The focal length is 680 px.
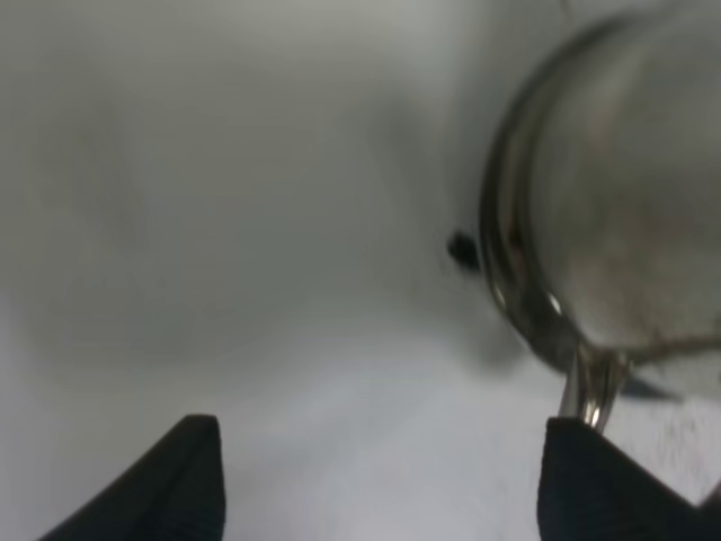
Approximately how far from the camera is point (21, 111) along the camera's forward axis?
151mm

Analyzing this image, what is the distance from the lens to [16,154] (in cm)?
15.1

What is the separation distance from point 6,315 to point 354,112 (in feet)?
0.299

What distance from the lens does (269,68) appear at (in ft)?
0.522

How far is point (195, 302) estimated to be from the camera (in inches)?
6.31

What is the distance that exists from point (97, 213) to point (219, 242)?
0.090 ft

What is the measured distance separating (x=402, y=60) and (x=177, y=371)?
0.298 ft

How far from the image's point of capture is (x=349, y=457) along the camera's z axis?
6.68 inches

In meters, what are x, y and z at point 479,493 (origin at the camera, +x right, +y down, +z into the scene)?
(0.029, 0.056, 0.177)

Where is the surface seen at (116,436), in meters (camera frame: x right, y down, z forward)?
(-0.058, 0.037, 0.159)

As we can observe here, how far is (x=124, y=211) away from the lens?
0.156m

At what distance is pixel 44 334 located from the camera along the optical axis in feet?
0.507

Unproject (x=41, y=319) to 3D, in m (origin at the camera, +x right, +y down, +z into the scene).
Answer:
(-0.073, 0.010, 0.154)

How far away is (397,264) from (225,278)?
1.63 inches

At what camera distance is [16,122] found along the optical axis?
15.1cm

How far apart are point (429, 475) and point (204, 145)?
9.8 centimetres

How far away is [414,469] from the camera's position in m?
0.173

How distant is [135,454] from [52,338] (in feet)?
0.108
